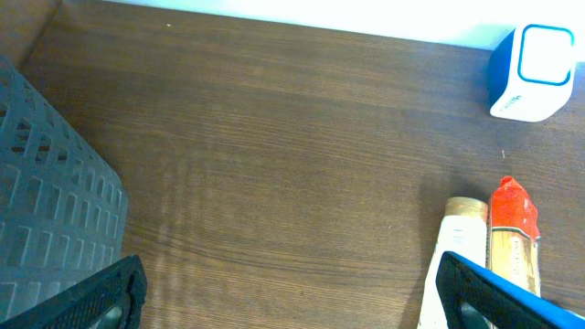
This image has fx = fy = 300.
| forward distance from the fingertips along the gripper's axis to the grey crate at (64, 199) | 152 millimetres |
| side offset from the jaws to the grey crate at (64, 199) | left: 206 millimetres |
